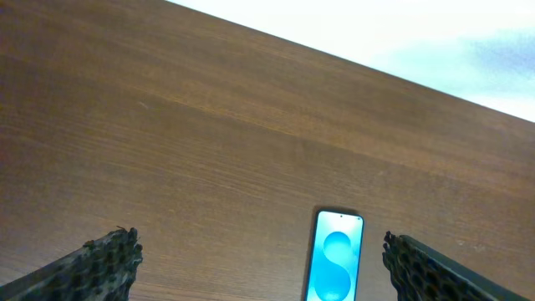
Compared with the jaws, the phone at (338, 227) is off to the right.
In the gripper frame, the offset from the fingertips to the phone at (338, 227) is 10.7 cm right, 21.1 cm down and 24.8 cm forward.
